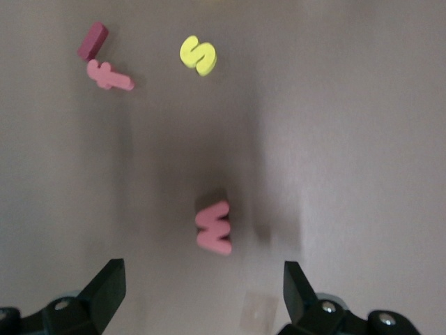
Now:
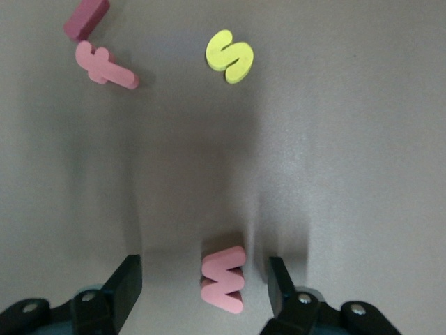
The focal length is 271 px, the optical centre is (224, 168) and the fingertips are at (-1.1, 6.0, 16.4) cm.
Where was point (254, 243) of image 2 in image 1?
[240, 201]
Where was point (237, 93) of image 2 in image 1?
[207, 82]
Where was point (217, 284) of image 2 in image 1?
[208, 232]
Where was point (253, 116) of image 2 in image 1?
[222, 98]
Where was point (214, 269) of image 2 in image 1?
[205, 220]
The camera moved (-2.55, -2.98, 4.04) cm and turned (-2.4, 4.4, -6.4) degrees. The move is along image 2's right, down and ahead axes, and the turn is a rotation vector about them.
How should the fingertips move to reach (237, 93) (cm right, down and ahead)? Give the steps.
Same point in image 1: (207, 82)
Lens distortion: small
With the camera's turn undone = (207, 82) rotated by (2.4, -4.4, 6.4) degrees = (196, 66)
Disparity in x = 196 - 237 = -41 px
Pixels from centre = 196 - 224 = -28 px
Depth = (focal length * move right - pixels from centre * move ahead) / disparity = (271 * (-2.55) - (-28) * 4.04) / (-41) = (-691.05 - (-113.12)) / (-41) = -577.93 / (-41) = 14.1 cm
Right of the camera = (x - centre x) * depth / focal length = (237 - 224) * 14.1 / 271 = 0.7 cm
Down from the camera = (y - centre y) * depth / focal length = (93 - 168) * 14.1 / 271 = -3.9 cm
From the fingertips = (right, down, depth) - fingertips = (0.7, -3.9, 14.1) - (-1.1, 6.0, 16.4) = (1.8, -9.9, -2.3) cm
Would closing now pinch that exact spot? no
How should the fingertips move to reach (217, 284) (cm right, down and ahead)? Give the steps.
Same point in image 1: (208, 232)
Lens distortion: small
With the camera's turn undone = (208, 232) rotated by (2.4, -4.4, 6.4) degrees = (181, 217)
Disparity in y = 217 - 284 = -67 px
Pixels from centre = 217 - 168 = 49 px
Depth = (focal length * move down - pixels from centre * move ahead) / disparity = (271 * (-2.98) - 49 * 4.04) / (-67) = (-807.58 - 197.96) / (-67) = -1005.54 / (-67) = 15.0 cm
Right of the camera = (x - centre x) * depth / focal length = (217 - 224) * 15.0 / 271 = -0.4 cm
Down from the camera = (y - centre y) * depth / focal length = (284 - 168) * 15.0 / 271 = 6.4 cm
From the fingertips = (right, down, depth) - fingertips = (-0.4, 6.4, 15.0) - (-1.1, 6.0, 16.4) = (0.7, 0.4, -1.4) cm
Would closing now pinch that exact spot? yes
